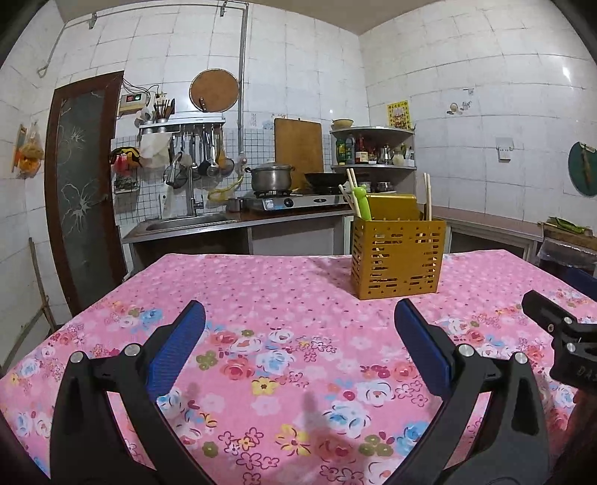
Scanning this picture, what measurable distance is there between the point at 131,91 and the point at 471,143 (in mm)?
2453

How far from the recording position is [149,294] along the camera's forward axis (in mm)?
344

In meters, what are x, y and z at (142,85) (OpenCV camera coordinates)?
(-1.084, -1.056, 1.061)

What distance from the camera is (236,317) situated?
0.307 m

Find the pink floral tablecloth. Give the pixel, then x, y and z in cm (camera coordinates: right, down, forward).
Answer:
(261, 299), at (-5.9, 9.9, 36.0)

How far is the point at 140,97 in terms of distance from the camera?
1053 mm

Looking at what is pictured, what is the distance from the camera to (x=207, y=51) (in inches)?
47.94

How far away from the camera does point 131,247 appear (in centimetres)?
81.6

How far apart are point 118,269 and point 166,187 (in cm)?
68.4

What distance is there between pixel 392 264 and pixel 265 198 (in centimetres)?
96.1

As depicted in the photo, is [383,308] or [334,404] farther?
[383,308]

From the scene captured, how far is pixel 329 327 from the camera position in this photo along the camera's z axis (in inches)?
11.28

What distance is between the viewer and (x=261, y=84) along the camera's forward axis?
149.7 cm

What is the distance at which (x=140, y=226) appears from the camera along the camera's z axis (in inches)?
44.09

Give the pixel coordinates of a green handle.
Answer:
[361,203]

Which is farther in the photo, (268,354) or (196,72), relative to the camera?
(196,72)

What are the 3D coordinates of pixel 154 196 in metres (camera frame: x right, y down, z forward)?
(-0.960, -0.278, 1.306)

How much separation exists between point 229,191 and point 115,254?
95.1 centimetres

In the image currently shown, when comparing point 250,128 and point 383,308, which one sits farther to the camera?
point 250,128
